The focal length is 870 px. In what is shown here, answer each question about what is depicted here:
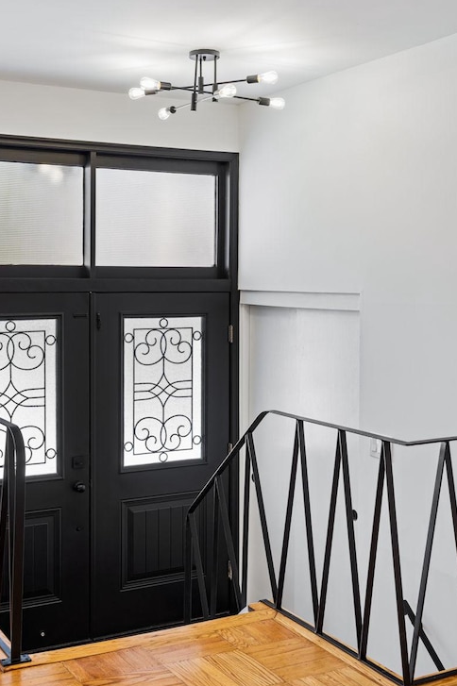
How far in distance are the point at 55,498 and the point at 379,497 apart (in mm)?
2552

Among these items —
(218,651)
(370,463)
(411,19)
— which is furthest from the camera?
(370,463)

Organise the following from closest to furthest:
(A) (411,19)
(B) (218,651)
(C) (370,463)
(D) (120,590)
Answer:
(B) (218,651) < (A) (411,19) < (C) (370,463) < (D) (120,590)

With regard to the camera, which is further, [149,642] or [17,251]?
[17,251]

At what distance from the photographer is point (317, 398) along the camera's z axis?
4.77m

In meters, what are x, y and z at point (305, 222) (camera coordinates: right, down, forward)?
(0.42, -0.65, 4.68)

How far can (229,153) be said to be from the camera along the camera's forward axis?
5.20 meters

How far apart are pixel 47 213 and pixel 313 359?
168 centimetres

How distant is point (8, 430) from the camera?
283 cm

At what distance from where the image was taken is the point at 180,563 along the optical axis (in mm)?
5206

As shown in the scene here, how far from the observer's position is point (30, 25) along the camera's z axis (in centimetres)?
353

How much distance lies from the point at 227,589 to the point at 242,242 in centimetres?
213

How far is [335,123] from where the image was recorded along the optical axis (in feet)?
14.4

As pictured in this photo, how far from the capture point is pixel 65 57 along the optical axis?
13.2ft

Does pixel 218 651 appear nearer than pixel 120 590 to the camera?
Yes

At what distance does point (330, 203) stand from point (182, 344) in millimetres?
1304

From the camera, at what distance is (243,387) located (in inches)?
212

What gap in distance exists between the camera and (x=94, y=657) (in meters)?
2.84

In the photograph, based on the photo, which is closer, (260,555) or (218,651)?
(218,651)

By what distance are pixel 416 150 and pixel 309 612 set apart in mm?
2618

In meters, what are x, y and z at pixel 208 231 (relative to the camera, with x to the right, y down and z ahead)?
(-0.12, -0.68, 5.31)

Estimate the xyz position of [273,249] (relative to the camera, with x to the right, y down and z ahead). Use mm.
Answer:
(256, -535, 4957)

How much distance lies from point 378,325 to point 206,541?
180 cm
